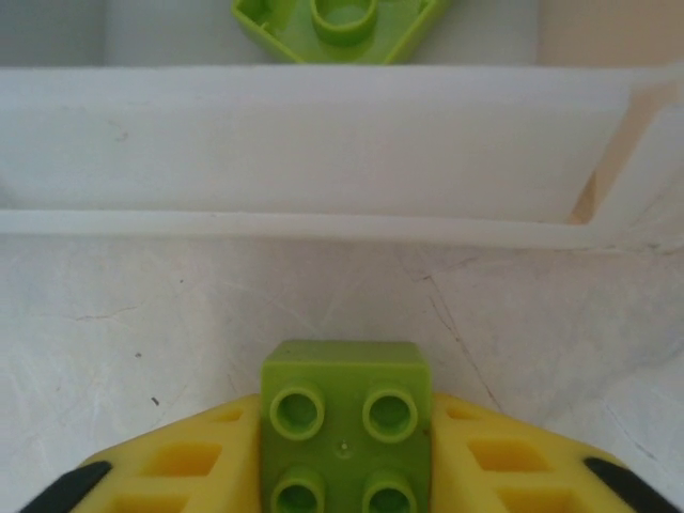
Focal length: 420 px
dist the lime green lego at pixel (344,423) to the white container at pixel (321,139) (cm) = 5.1
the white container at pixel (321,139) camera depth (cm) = 5.5
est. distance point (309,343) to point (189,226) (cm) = 4.0
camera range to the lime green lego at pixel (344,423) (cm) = 7.7
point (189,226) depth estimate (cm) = 6.6
